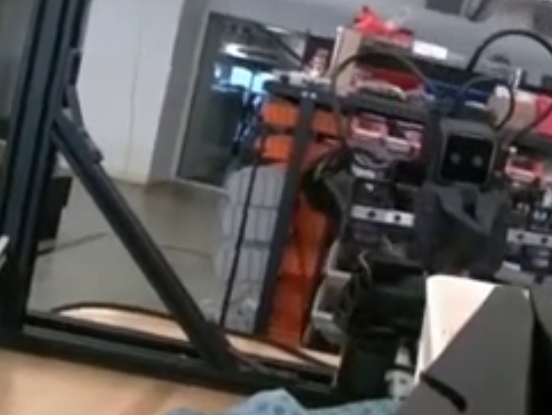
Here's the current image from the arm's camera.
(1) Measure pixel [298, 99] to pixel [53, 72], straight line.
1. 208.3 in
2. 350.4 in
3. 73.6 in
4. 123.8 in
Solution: 3
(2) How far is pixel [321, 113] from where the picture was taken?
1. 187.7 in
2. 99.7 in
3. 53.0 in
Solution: 2
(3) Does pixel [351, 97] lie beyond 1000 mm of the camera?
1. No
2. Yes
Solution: 2
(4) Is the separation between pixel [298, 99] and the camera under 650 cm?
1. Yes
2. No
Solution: 1
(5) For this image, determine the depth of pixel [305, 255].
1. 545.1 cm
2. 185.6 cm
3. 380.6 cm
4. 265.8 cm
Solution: 4
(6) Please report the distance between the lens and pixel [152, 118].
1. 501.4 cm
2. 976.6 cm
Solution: 1
